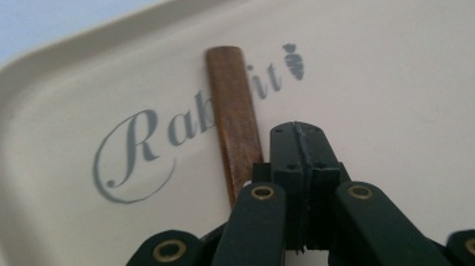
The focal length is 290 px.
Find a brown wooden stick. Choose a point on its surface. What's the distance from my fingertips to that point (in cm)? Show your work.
Where the fingertips would meet: pixel (290, 159), depth ≈ 11.2 cm
Brown wooden stick: pixel (230, 108), depth ≈ 11.4 cm
Ahead = object depth - fingertip depth = 11.4 - 11.2 = 0.2 cm
Right of the fingertips ≈ -2.3 cm
Down from the fingertips ≈ -2.0 cm
Distance = sqrt(ahead^2 + right^2 + down^2) = sqrt(0.2^2 + (-2.3)^2 + (-2.0)^2) = 3.1 cm
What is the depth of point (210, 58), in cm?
12.1
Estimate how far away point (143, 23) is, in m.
0.121
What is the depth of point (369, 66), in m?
0.141
